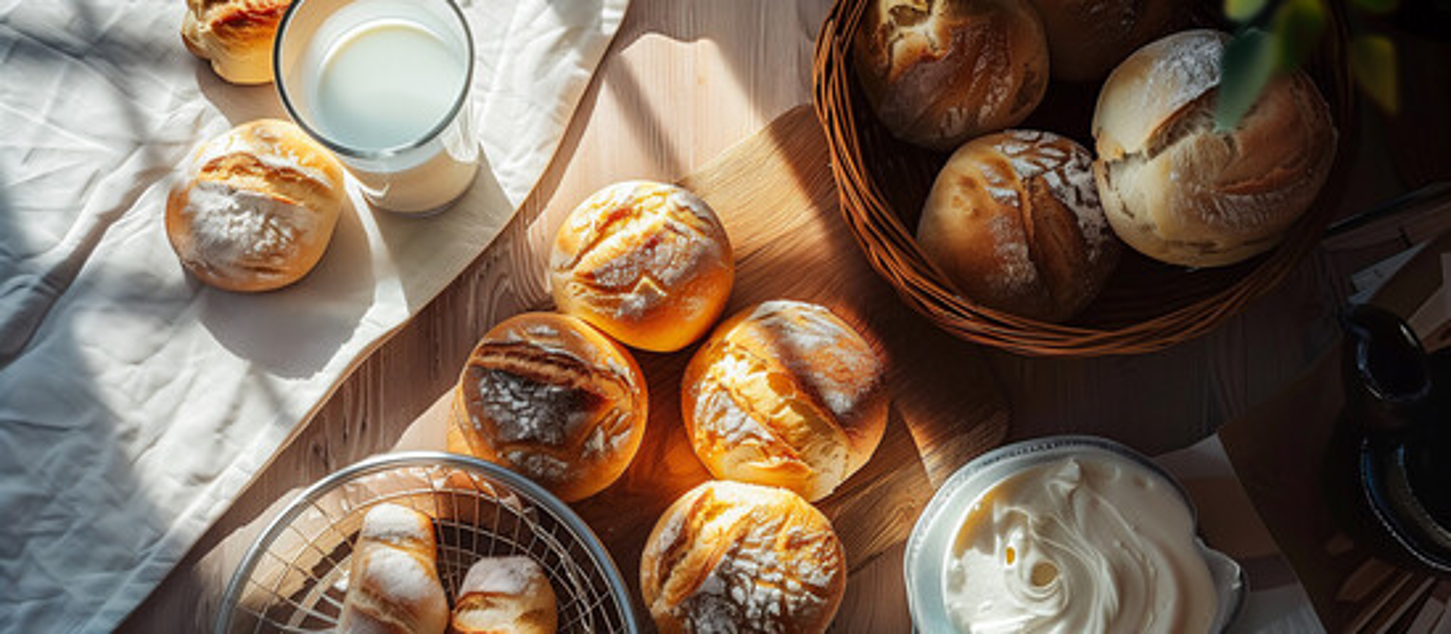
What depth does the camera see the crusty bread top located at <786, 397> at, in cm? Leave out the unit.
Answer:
69.8
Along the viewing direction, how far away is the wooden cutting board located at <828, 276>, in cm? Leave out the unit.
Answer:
76.7
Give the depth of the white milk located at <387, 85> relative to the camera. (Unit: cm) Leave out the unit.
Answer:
73.5
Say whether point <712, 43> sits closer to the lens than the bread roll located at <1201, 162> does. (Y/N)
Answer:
N
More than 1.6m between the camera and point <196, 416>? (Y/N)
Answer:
N
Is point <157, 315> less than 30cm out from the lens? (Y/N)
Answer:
N
